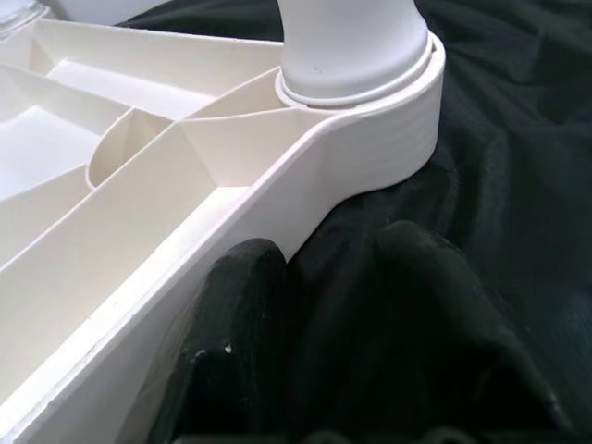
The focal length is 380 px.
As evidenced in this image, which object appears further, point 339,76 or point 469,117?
point 469,117

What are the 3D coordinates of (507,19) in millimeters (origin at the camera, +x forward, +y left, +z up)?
(225, -127, 119)

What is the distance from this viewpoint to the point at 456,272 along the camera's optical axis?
0.230 ft

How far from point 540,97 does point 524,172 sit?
2.19 inches

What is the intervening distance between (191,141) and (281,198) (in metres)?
0.059

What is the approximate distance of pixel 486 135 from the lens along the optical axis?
14.7 cm

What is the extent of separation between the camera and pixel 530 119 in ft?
0.490

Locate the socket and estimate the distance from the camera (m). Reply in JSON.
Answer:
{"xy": [370, 103], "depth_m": 0.107}

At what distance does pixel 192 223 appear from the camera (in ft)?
0.474

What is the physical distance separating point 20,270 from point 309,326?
0.090m

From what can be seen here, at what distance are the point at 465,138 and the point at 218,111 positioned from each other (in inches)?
3.89

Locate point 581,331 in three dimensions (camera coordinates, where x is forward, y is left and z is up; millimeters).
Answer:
(85, -65, -26)

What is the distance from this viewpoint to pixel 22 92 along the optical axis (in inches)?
10.49

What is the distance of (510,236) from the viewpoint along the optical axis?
110 mm

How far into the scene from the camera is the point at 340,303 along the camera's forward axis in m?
0.108

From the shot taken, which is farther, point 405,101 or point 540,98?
point 540,98

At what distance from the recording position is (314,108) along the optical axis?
113 mm
